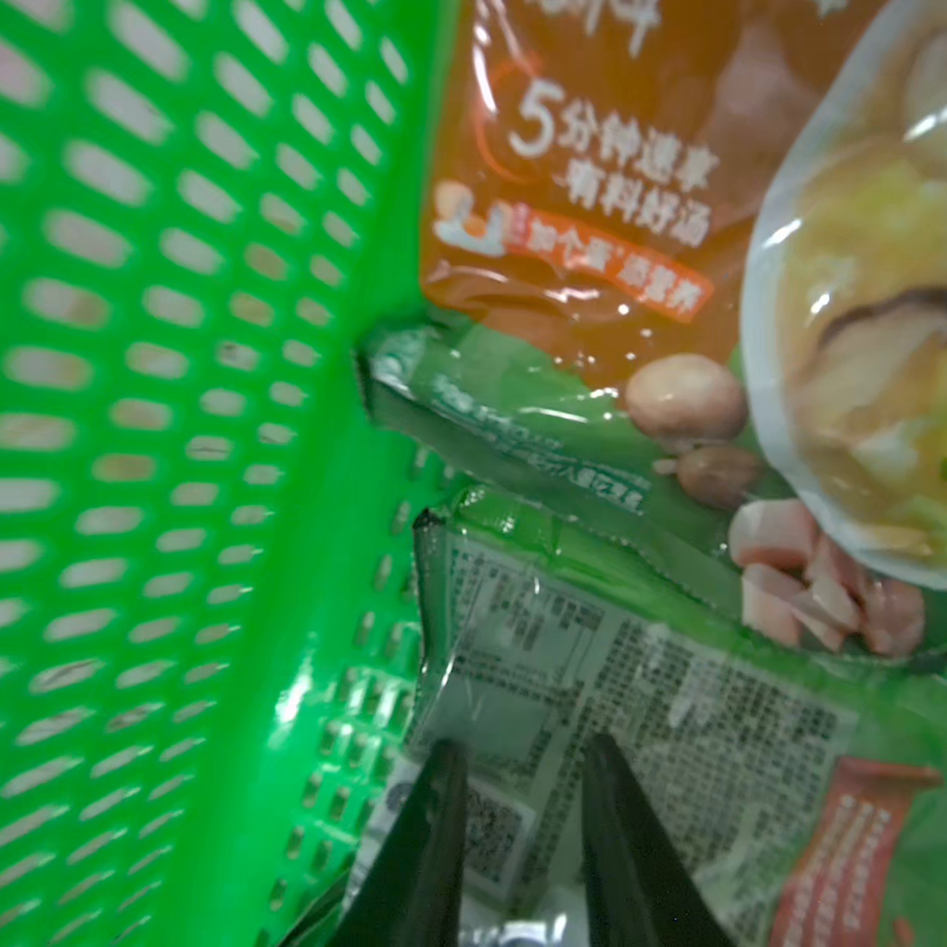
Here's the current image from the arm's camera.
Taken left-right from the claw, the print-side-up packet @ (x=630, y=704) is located 1.8 cm right.
